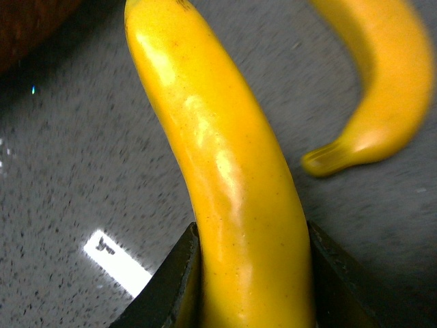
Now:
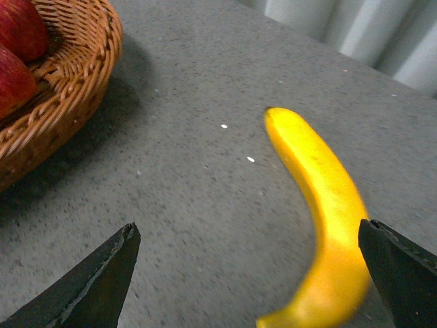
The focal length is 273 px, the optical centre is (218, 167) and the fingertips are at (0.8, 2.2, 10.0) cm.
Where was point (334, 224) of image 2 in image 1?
[387, 53]
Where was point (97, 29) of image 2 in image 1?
out of view
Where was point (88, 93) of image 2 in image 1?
out of view
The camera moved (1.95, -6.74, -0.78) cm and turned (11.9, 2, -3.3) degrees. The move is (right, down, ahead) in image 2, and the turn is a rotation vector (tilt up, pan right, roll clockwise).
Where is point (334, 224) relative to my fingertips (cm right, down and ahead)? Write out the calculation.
In image 1: (387, 53)
Lens distortion: small
With the camera's turn undone = (387, 53) rotated by (-11.9, -2, 3.3) degrees = (369, 125)
Shift in y = 125 - 224 = -99 px
Pixels from centre = 125 - 167 = -42 px
Depth = (focal length * move down - pixels from centre * move ahead) / shift = (273 * (-6.74) - (-42) * (-0.78)) / (-99) = (-1840.02 - 32.76) / (-99) = -1872.78 / (-99) = 18.9 cm
Right of the camera = (x - centre x) * depth / focal length = (334 - 218) * 18.9 / 273 = 8.0 cm
Down from the camera = (y - centre y) * depth / focal length = (224 - 167) * 18.9 / 273 = 3.9 cm
Offset = (right, down, depth) - fingertips = (8.0, 3.9, 18.9) - (0.8, 2.2, 10.0) = (7.2, 1.7, 8.9) cm
If I closed now, would that point be between the fingertips? no
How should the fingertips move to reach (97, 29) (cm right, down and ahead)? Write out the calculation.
In image 1: out of view, so can't triangulate
Depth ~ 26.3 cm
Right of the camera ~ -11.9 cm
Down from the camera ~ -13.4 cm
Offset = (right, down, depth) - fingertips = (-11.9, -13.4, 26.3) - (0.8, 2.2, 10.0) = (-12.7, -15.6, 16.3) cm
If I closed now, would that point be between the fingertips? no
